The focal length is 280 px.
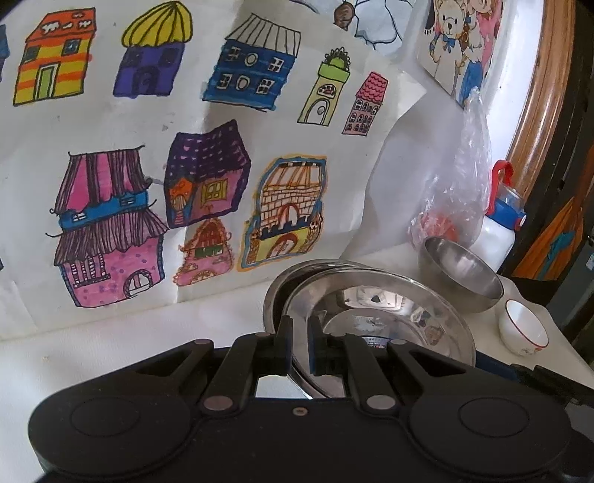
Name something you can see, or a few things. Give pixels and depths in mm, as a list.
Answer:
- white printed cloth [136,127]: 118 mm
- shiny steel plate [385,315]: 228 mm

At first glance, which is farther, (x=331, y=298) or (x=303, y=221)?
(x=303, y=221)

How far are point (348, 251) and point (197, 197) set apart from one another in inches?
8.14

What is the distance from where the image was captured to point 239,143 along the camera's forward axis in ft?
0.55

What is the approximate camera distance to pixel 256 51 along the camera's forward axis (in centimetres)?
13.2

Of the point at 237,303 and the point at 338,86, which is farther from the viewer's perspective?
the point at 237,303

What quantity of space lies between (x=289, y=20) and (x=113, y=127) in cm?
12.3

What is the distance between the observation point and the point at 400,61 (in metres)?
0.20

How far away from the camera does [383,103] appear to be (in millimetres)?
225

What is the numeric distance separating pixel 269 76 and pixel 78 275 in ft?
0.59

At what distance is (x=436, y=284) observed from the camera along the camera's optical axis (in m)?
0.29

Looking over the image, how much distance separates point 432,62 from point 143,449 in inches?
14.31

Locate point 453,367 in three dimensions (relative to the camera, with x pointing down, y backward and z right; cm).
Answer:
(3.6, -7.4, 4.9)

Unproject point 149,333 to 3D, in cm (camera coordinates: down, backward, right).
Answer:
(5.6, -17.3, -10.8)

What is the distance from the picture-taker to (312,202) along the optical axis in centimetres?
24.6

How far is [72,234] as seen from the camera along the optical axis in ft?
0.41

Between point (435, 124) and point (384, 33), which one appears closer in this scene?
point (384, 33)

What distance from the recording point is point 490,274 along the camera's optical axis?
317 millimetres
